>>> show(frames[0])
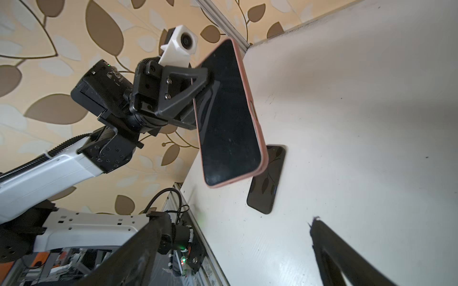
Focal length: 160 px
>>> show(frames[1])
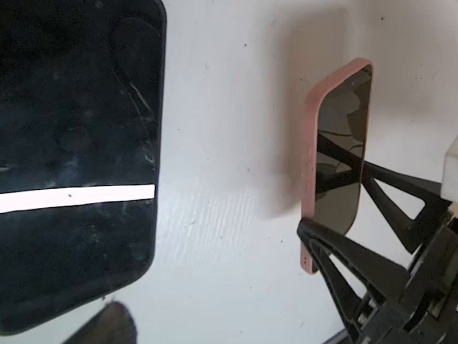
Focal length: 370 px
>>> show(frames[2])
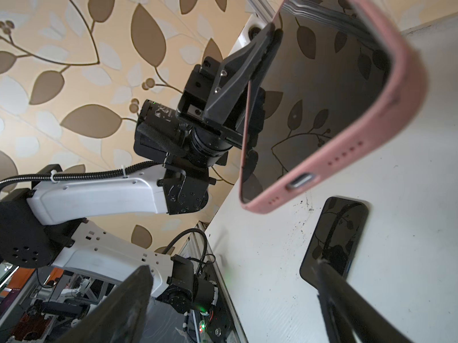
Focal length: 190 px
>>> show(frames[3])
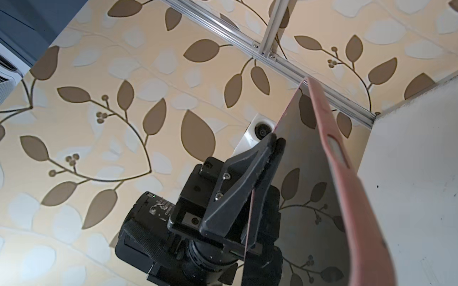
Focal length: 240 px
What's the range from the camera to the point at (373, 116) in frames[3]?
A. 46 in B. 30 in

B. 30 in

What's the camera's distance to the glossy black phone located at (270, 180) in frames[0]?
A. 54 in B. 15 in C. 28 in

B. 15 in

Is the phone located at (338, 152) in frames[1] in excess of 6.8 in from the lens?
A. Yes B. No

A. Yes

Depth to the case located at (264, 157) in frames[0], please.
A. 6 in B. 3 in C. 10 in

A. 6 in

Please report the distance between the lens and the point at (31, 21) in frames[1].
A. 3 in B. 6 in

B. 6 in

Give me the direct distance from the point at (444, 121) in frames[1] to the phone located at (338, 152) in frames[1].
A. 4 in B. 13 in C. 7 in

B. 13 in

